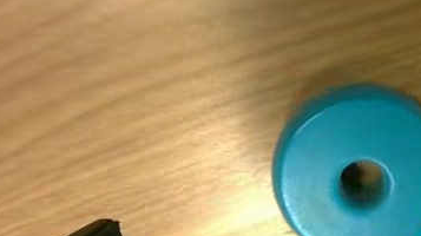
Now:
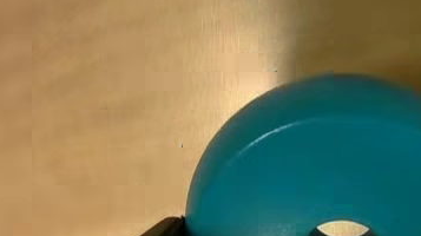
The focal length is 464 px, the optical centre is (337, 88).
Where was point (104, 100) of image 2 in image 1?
[102, 143]
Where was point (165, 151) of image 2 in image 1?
[154, 185]
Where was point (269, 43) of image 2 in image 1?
[241, 86]
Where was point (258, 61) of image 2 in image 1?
[233, 102]
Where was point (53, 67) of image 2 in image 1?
[60, 117]
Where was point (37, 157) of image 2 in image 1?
[39, 199]
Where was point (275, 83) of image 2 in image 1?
[247, 119]
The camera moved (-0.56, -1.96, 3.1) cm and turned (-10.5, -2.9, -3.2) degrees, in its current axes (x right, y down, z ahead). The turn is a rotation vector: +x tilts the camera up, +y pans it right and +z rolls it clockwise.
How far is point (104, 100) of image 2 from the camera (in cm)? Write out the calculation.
Same point in image 1: (102, 143)
Lens distortion: small
With the camera's turn undone = (102, 143) rotated by (10.5, 2.9, 3.2) degrees = (131, 45)
Disparity in y = 45 − 100 = -55 px
Pixels from centre = 45 − 88 = -43 px
Depth = (focal length × move down − pixels from centre × move ahead) ÷ disparity = (464 × (-1.96) − (-43) × 3.1) ÷ (-55) = (-909.44 − (-133.3)) ÷ (-55) = -776.14 ÷ (-55) = 14.1 cm
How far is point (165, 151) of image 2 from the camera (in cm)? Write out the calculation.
Same point in image 1: (154, 185)
Lens distortion: small
With the camera's turn undone = (154, 185) rotated by (10.5, 2.9, 3.2) degrees = (181, 88)
Disparity in y = 88 − 151 = -63 px
Pixels from centre = 88 − 88 = 0 px
Depth = (focal length × move down − pixels from centre × move ahead) ÷ disparity = (464 × (-1.96) − 0 × 3.1) ÷ (-63) = (-909.44 − 0) ÷ (-63) = -909.44 ÷ (-63) = 14.4 cm
